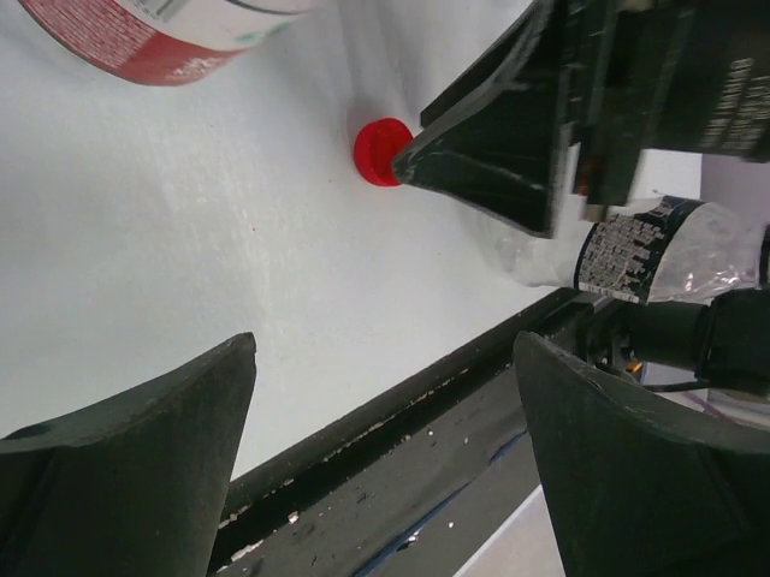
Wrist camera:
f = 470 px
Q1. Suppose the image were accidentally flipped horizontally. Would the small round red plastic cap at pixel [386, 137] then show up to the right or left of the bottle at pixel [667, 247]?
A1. Right.

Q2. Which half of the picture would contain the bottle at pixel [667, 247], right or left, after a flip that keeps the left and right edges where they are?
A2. Right.

